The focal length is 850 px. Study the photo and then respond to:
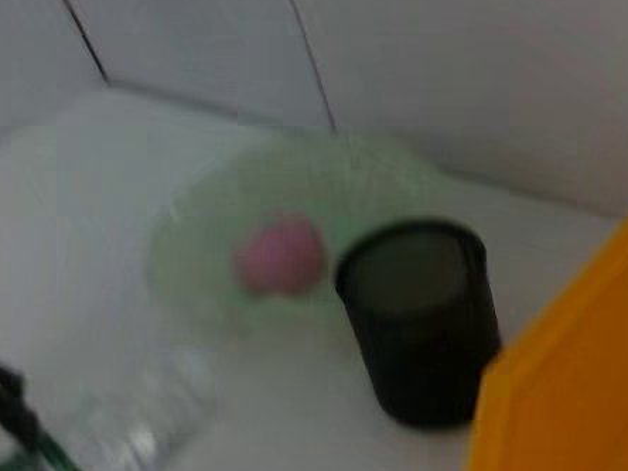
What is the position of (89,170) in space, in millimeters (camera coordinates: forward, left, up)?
(901, 234, 68)

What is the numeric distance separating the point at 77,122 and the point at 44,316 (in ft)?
1.202

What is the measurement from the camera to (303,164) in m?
0.698

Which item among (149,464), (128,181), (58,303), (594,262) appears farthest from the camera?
(128,181)

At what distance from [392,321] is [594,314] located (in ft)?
0.321

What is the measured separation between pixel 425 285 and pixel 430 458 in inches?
3.88

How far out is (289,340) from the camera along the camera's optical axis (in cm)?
59.8

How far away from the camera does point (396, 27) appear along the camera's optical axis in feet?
2.068

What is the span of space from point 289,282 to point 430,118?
0.586ft

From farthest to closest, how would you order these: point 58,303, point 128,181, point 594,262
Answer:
point 128,181
point 58,303
point 594,262

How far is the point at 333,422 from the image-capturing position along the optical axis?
0.527 meters

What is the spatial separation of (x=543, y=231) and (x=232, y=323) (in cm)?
23.5

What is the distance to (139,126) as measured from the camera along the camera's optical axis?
0.955 m

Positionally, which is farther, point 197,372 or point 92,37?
point 92,37

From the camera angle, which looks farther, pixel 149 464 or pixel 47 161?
pixel 47 161

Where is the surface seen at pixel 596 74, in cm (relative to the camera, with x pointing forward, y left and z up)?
(53.8, -17.9, 10.3)

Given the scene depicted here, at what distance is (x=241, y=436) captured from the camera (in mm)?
537

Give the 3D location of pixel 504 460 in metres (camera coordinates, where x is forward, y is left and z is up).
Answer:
(0.386, -0.085, -0.100)

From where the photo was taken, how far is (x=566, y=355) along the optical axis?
1.314 ft

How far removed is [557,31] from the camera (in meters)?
0.535

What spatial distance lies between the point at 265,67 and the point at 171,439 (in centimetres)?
38.5

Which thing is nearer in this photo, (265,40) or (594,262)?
(594,262)

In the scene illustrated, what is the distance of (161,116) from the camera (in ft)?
3.142
